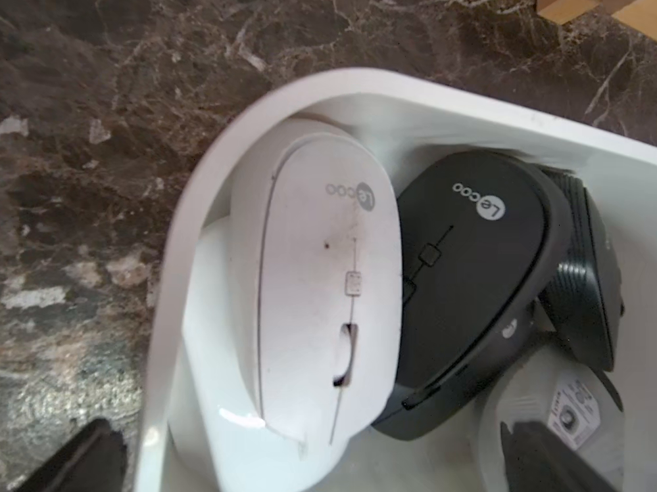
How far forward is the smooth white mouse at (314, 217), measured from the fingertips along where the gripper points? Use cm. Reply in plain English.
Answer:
The forward offset of the smooth white mouse at (314, 217) from the gripper's fingertips along the tool axis is 4.2 centimeters.
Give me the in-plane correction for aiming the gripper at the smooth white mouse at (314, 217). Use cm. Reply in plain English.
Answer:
Lining up the fingers on the smooth white mouse at (314, 217) means moving them 0.0 centimeters to the left and 2.8 centimeters up.
